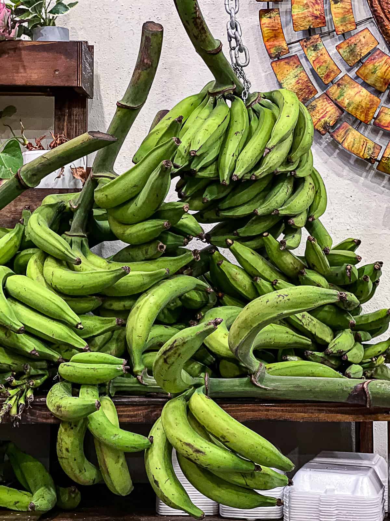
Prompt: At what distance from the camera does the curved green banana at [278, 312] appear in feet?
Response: 6.0

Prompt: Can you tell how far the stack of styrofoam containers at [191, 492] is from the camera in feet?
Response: 7.5

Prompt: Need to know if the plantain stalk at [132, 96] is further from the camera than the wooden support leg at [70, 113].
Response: no

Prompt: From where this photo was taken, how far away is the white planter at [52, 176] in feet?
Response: 8.5

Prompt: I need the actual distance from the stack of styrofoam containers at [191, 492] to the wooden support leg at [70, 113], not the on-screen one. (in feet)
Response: 3.8

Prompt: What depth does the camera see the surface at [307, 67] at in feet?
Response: 9.4

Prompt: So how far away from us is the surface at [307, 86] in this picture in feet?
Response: 9.4

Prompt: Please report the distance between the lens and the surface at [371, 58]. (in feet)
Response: 9.3

